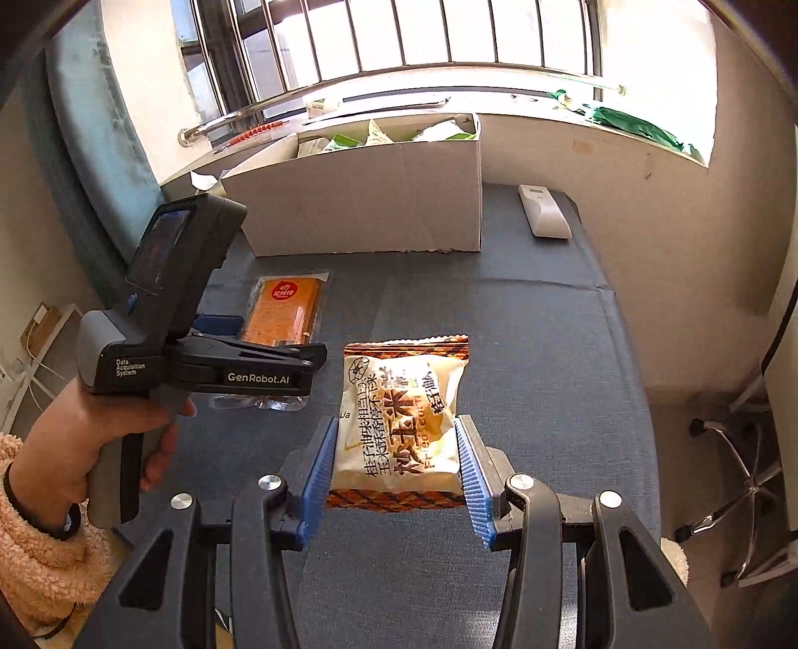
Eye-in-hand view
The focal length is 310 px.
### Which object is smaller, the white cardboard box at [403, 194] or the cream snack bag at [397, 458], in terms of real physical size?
cream snack bag

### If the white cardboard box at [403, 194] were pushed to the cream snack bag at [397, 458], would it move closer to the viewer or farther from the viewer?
closer

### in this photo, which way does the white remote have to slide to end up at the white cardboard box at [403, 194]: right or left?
left

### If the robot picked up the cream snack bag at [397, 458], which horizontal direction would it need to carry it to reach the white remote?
right

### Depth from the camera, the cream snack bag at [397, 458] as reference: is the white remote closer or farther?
farther

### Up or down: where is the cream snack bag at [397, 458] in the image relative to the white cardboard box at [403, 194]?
down

